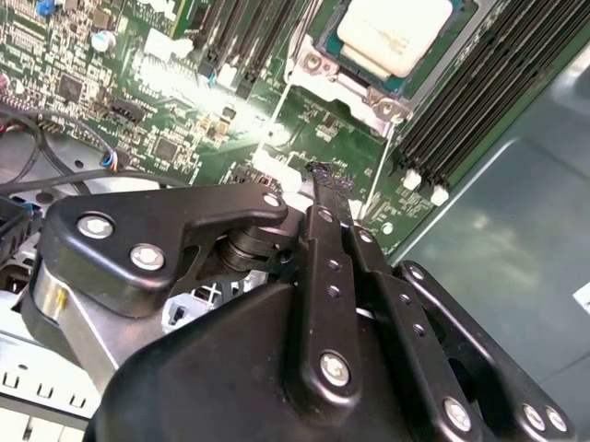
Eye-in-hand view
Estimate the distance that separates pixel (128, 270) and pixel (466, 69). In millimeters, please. Roughly 190 millimeters in a straight line.
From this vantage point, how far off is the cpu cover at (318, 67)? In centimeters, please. The cpu cover at (318, 67) sits about 18.4 centimeters away.
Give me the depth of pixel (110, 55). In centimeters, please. 18.9 centimeters, roughly.
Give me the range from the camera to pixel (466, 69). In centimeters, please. The camera is 18.7 centimeters from pixel (466, 69).
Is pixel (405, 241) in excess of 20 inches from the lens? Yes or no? No.
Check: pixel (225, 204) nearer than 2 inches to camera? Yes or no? No.
